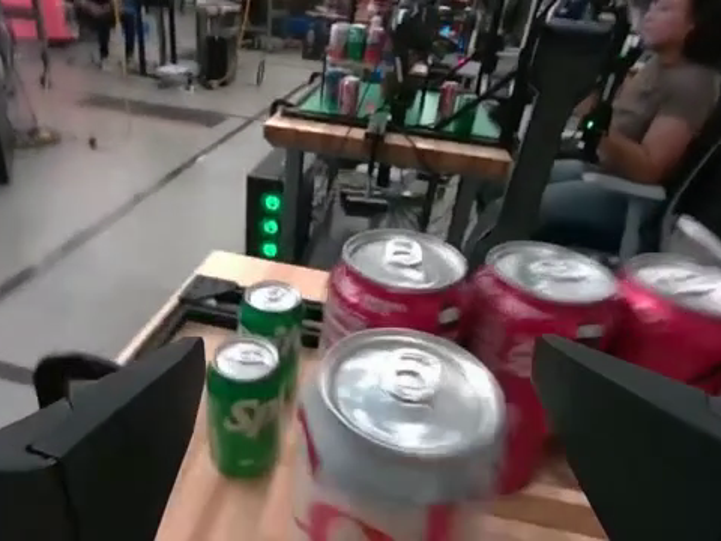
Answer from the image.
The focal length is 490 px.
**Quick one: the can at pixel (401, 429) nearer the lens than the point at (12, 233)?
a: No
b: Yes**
b

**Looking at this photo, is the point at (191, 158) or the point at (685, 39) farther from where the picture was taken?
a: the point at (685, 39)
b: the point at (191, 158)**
b

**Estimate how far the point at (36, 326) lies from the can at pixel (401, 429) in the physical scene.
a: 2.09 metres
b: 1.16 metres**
a

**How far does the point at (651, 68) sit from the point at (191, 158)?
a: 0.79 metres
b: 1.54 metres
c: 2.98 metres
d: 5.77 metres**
c

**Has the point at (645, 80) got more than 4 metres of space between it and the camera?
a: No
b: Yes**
a

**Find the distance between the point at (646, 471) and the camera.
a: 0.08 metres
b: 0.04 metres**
a

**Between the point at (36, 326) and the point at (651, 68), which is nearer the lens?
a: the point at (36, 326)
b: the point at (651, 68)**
b

